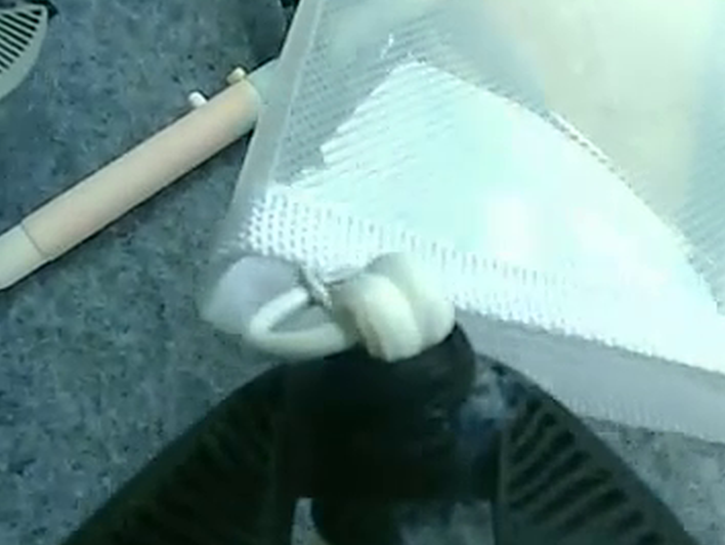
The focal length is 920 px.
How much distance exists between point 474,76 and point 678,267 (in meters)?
0.076

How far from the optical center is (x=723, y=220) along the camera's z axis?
0.246 m

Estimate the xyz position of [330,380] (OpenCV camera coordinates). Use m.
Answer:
(-0.004, 0.013, 0.113)

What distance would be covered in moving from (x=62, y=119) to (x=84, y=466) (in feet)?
0.288

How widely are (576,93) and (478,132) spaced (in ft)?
0.104

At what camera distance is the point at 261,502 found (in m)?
0.101

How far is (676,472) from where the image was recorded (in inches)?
9.30

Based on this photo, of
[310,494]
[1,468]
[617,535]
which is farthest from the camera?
[1,468]

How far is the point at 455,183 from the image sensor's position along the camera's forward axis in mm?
241

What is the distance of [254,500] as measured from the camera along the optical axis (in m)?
0.101

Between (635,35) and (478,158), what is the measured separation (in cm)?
6.2

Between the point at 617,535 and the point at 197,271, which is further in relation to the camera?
the point at 197,271

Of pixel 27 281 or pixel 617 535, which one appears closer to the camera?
pixel 617 535

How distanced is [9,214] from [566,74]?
5.95 inches

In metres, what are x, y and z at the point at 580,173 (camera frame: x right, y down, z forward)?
(0.059, -0.027, 0.247)

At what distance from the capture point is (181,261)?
0.793ft

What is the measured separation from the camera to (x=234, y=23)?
0.836 ft

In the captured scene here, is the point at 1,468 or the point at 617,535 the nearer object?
the point at 617,535

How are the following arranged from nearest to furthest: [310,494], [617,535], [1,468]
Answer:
1. [617,535]
2. [310,494]
3. [1,468]

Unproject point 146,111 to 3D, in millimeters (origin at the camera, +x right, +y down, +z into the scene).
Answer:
(-57, -43, 249)

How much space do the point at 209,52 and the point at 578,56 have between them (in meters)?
0.102

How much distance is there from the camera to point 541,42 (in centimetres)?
25.3

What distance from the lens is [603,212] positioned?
246mm
